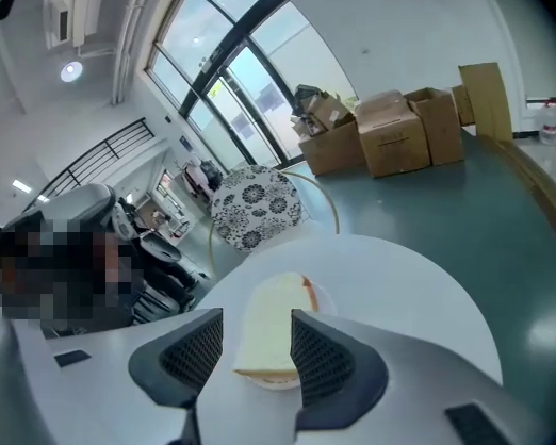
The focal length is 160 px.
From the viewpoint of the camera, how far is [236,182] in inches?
27.17

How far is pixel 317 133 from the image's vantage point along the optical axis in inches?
73.85

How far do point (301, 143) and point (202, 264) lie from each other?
2193 mm

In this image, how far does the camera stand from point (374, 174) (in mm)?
1469

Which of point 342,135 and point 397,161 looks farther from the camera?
point 342,135

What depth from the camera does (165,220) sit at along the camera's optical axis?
5680 mm

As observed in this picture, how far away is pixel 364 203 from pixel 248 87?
9.405ft

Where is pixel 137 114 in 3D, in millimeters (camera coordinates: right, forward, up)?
(-4053, 3269, 3401)

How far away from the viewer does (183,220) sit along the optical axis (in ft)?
19.775

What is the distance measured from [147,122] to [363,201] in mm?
5724

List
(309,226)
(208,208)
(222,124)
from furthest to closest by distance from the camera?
(208,208) → (222,124) → (309,226)

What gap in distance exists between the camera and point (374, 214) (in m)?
1.198

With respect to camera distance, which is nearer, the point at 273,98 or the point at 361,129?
the point at 361,129

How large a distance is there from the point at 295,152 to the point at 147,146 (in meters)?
3.966

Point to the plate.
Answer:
(275,381)

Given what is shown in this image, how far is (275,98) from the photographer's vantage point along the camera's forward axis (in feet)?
8.170

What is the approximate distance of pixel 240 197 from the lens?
69.9 cm

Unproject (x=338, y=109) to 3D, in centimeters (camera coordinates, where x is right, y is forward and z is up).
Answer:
(72.5, 164.9, 130.7)
